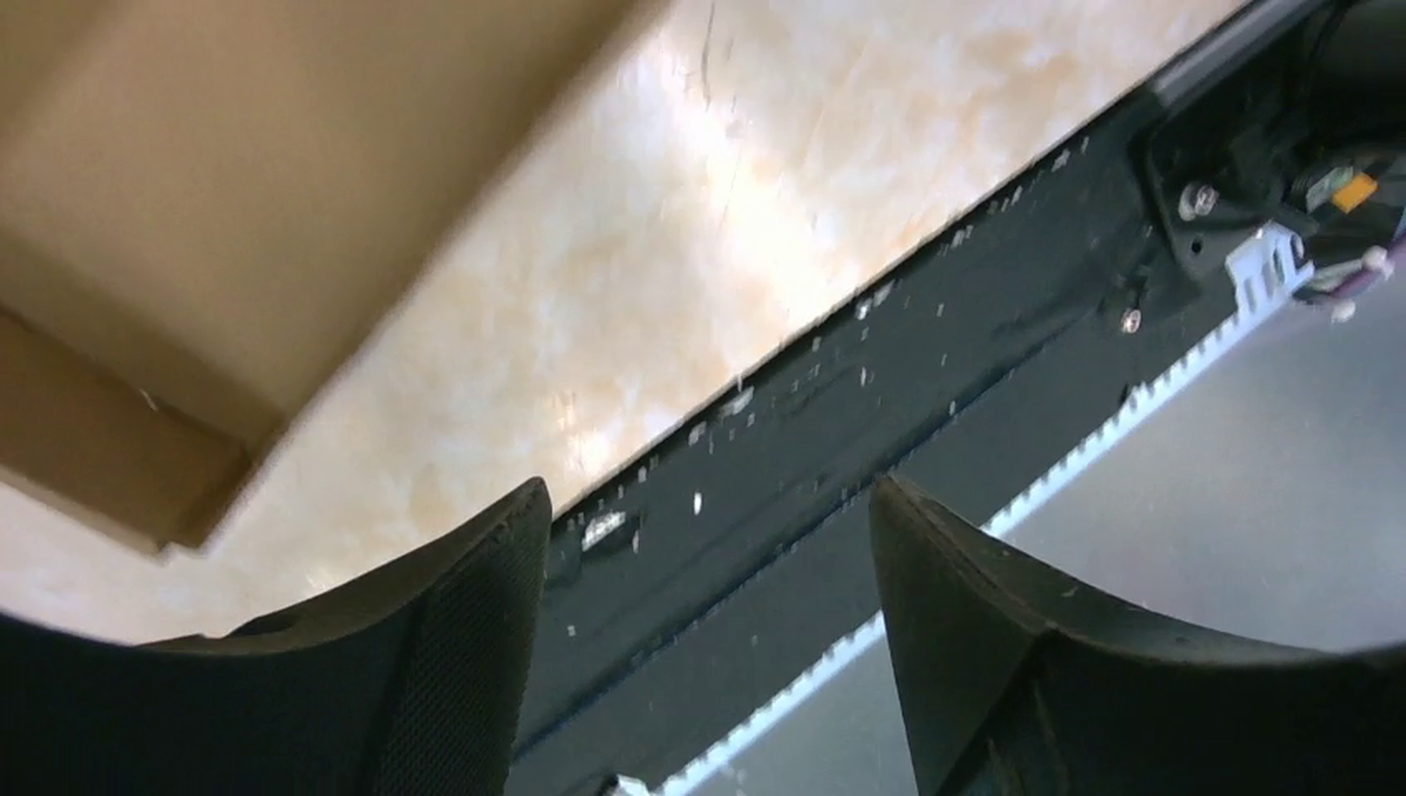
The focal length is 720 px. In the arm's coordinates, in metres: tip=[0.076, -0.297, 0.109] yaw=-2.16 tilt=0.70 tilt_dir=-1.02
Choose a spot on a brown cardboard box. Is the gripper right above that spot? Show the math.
Brown cardboard box: pixel (256, 145)
Spot straight below the gripper: (613, 387)
Gap right in the picture ≈ -0.097 m
Gap up in the picture ≈ 0.075 m
Picture right, in the arm's axes = (cos(yaw), sin(yaw)) = (cos(-2.16), sin(-2.16)) = (-0.556, -0.831)
Picture up, in the arm's axes = (-sin(yaw), cos(yaw)) = (0.831, -0.556)
Move = gap right × picture right + gap up × picture up = -0.097 × (-0.556, -0.831) + 0.075 × (0.831, -0.556) = (0.116, 0.039) m
Goal = tip + move = (0.076, -0.297) + (0.116, 0.039) = (0.192, -0.258) m
Length of the move = √(0.116² + 0.039²) = 0.122 m
Lined up (within 0.02 m)? 0.122 ≥ 0.02, so no
